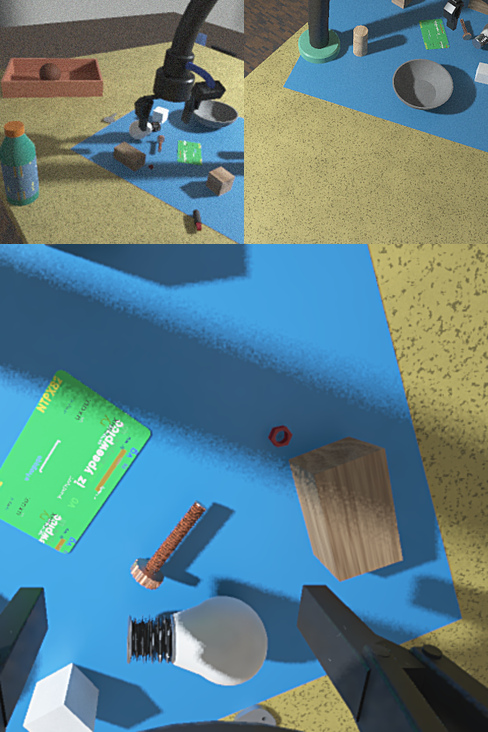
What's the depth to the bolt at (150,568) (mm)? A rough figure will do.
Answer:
180
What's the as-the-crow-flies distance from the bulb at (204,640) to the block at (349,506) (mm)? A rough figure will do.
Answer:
98
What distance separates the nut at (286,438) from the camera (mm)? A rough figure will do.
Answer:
188
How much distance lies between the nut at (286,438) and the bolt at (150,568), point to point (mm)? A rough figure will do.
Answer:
99
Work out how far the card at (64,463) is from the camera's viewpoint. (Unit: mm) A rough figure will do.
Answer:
159
